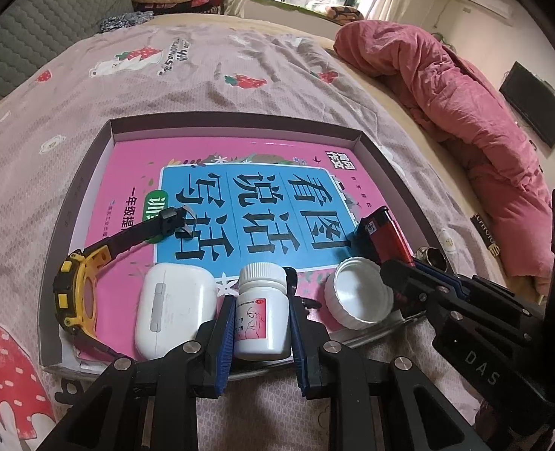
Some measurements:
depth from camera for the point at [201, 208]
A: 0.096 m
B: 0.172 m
B
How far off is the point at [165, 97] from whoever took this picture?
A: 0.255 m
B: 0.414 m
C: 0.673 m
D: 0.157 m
A
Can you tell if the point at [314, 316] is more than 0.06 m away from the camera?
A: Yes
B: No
A
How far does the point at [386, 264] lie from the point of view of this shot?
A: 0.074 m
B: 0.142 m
B
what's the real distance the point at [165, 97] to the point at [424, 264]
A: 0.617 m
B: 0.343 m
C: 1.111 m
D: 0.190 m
B
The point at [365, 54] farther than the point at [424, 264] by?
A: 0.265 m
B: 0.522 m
B
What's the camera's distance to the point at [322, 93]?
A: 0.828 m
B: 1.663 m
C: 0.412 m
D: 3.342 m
C
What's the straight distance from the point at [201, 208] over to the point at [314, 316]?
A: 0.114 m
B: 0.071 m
A
